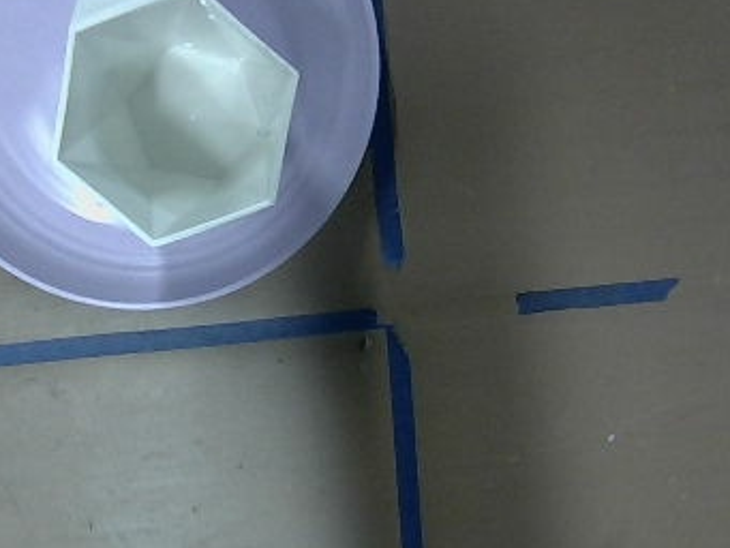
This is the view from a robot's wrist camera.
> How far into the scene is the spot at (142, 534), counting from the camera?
18.3 inches.
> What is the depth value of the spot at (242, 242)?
17.0 inches.
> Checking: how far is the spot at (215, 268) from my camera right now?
16.9 inches.
